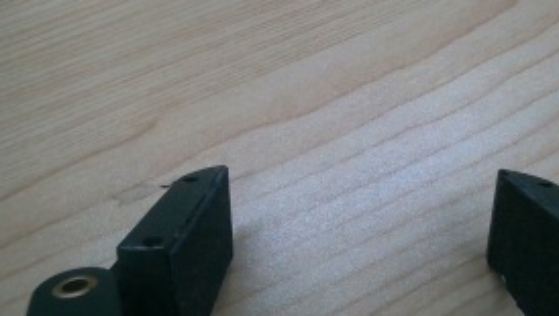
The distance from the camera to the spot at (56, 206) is 5 in.
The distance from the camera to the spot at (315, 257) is 4 in.
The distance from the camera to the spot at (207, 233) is 3 in.
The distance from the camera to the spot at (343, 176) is 5 in.
